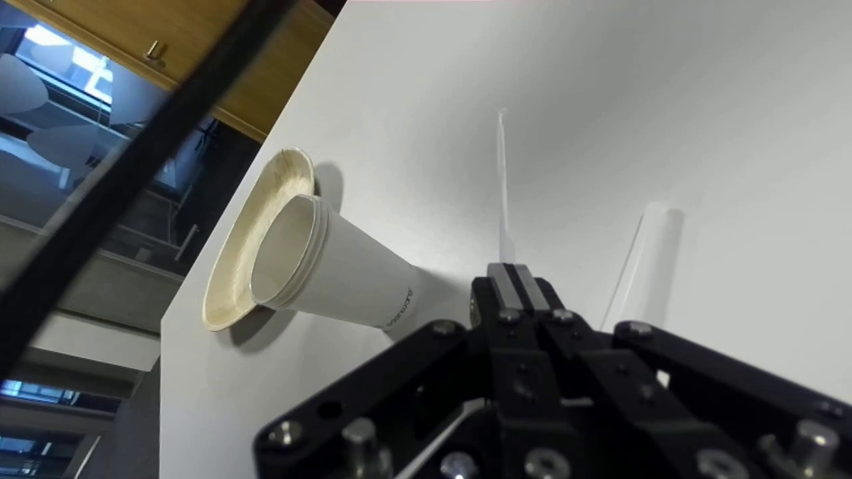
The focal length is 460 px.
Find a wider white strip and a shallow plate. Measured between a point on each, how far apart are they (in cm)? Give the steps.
Wider white strip: at (649, 262), depth ≈ 21.6 cm
Shallow plate: at (229, 283), depth ≈ 62.0 cm
Gap across the image ≈ 36.9 cm
Depth gap = 62.0 − 21.6 = 40.4 cm
Total distance = √(gap across the image² + depth gap²) = √(36.9² + 40.4²) = 54.7 cm
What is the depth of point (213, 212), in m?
4.32
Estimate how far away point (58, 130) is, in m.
3.44
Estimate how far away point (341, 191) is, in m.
0.50
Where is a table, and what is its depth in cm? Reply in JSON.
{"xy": [752, 100], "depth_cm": 21.2}
